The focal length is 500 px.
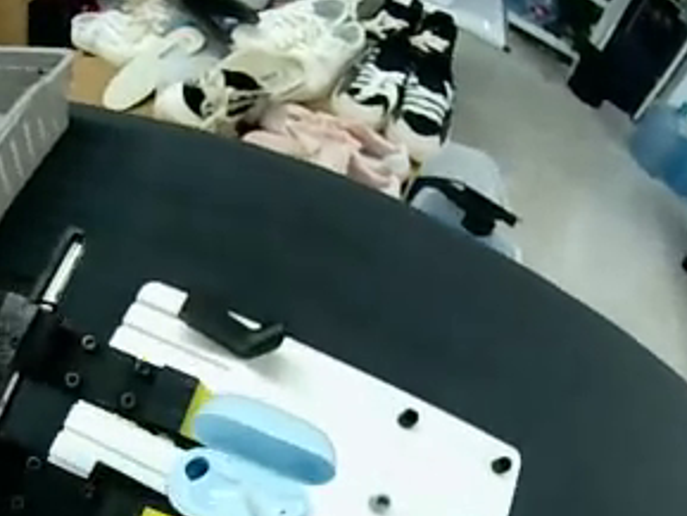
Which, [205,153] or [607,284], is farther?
[607,284]

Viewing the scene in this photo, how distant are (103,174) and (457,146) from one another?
62.21 inches

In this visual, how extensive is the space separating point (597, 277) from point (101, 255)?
182.1cm

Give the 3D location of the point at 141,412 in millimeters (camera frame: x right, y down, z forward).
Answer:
(-65, 49, 147)

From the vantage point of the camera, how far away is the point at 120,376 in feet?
0.489

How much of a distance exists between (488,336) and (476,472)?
0.115m

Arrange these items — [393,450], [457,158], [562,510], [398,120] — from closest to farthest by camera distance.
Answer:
[393,450], [562,510], [398,120], [457,158]

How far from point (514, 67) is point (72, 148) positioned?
8.673ft

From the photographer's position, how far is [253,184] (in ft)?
1.378

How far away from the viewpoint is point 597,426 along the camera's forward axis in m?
0.391

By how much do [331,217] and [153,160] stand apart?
0.521 ft

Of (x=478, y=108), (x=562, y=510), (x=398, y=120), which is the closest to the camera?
(x=562, y=510)

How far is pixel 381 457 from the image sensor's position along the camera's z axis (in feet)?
1.006

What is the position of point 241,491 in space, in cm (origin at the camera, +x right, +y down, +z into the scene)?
(-3.0, 7.2, 14.2)

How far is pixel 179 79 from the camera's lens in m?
0.779

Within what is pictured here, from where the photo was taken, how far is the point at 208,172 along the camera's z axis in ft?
1.365

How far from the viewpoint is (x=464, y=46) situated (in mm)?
2497

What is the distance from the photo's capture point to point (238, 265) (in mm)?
368

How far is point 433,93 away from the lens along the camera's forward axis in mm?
885

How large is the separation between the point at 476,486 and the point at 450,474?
2.3cm

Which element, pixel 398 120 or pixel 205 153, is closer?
pixel 205 153

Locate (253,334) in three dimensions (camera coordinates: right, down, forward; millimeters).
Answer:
(-56, 47, 304)

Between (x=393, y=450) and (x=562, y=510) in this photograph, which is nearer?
(x=393, y=450)
